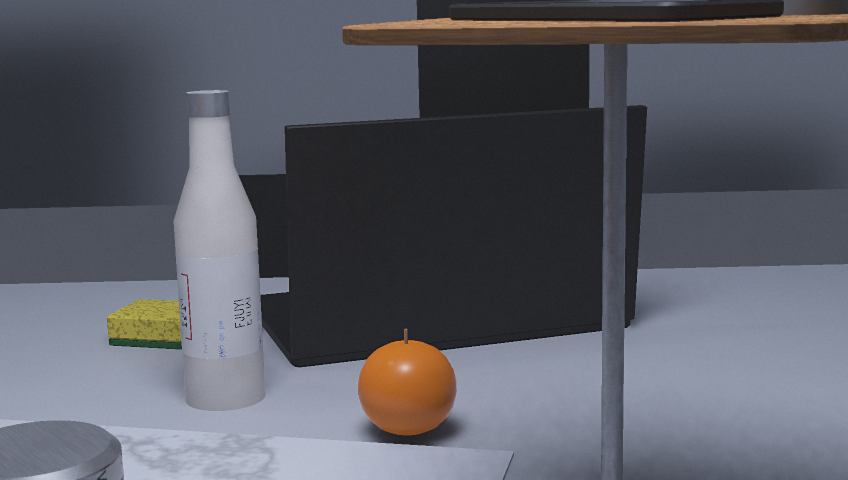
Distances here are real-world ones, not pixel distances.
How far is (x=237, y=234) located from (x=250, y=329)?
0.07m

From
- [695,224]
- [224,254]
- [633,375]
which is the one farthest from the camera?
[695,224]

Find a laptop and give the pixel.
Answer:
[448, 231]

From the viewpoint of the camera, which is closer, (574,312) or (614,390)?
(614,390)

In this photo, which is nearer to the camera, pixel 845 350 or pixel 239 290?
pixel 239 290

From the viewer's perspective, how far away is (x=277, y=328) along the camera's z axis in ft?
3.44

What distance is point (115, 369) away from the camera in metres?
0.98

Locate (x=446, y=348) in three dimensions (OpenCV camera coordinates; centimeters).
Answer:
(1.9, 9.2, 101.2)

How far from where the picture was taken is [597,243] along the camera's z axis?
103.0cm

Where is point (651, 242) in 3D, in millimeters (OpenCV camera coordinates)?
(818, 9, 4294)

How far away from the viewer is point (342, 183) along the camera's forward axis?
0.94m

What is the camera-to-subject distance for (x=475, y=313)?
1011 millimetres

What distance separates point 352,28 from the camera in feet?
1.73

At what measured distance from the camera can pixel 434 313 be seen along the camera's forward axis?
3.276 ft

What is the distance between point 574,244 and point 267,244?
67.68 inches

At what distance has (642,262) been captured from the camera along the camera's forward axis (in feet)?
13.07

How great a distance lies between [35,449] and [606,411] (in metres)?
0.28

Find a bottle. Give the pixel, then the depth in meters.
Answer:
[217, 268], 0.856 meters

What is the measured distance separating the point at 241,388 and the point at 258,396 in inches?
0.75
